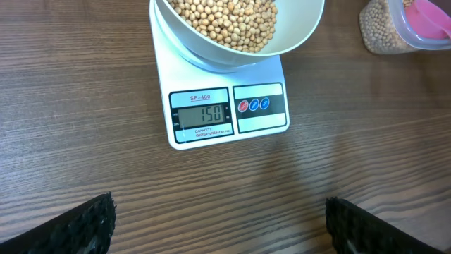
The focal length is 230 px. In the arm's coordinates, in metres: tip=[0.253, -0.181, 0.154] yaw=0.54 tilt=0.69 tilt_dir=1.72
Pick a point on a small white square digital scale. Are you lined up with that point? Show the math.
Small white square digital scale: at (211, 134)
Where the gripper would land if lowered vertically: (179, 182)
Error right in the image ~ 0.031 m
Error up in the image ~ 0.052 m
Image right, in the arm's axes = (cos(yaw), sin(yaw)) = (cos(0.54), sin(0.54)) = (0.858, 0.514)
Image up, in the arm's axes = (-sin(yaw), cos(yaw)) = (-0.514, 0.858)
Move = error right * image right + error up * image up = 0.031 * (0.858, 0.514) + 0.052 * (-0.514, 0.858) = (0.000, 0.061) m
Goal = tip + move = (0.253, -0.181) + (0.000, 0.061) = (0.253, -0.120) m
Length of the move = sqrt(0.000**2 + 0.061**2) = 0.061 m
Lined up (within 0.02 m)? 0.061 >= 0.02, so no
